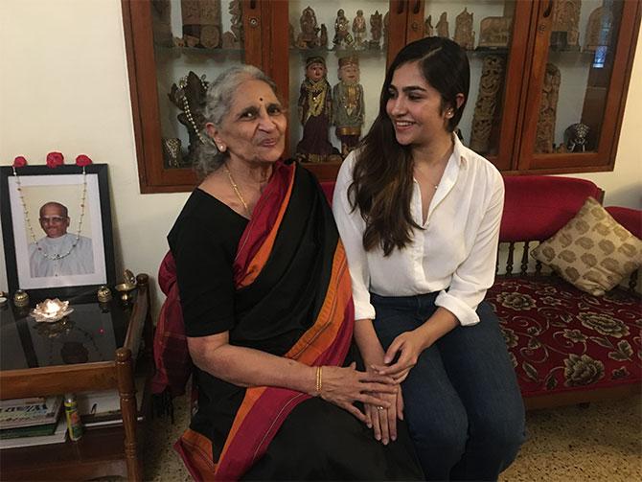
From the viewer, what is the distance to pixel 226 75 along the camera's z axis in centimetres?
130

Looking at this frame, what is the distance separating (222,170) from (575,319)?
1.29m

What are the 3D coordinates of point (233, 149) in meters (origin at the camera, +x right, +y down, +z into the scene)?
(-0.23, -0.24, 1.30)

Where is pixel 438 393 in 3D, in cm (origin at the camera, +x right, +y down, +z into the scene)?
(29, 38, 127)

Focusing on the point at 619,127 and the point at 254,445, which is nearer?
the point at 254,445

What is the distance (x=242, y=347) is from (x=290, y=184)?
443 millimetres

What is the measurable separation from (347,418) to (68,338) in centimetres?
91

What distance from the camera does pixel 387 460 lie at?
43.8 inches

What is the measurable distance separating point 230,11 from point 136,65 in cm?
38

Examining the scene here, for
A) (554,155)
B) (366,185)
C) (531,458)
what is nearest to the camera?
(366,185)

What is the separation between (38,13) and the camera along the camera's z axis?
1.64 meters

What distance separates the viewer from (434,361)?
1352mm

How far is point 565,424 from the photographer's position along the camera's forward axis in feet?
6.15

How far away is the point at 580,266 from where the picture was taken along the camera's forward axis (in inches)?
78.5

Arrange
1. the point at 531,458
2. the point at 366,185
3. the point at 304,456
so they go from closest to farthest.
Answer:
the point at 304,456
the point at 366,185
the point at 531,458

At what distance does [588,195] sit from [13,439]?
2.30m

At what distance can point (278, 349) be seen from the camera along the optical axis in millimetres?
1272

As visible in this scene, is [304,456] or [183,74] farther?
[183,74]

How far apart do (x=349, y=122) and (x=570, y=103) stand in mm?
1063

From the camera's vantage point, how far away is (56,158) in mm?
1734

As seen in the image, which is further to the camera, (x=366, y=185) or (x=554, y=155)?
(x=554, y=155)

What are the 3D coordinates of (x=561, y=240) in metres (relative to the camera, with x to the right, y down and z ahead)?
(0.98, 0.00, 2.07)

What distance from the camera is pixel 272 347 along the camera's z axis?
4.17 feet
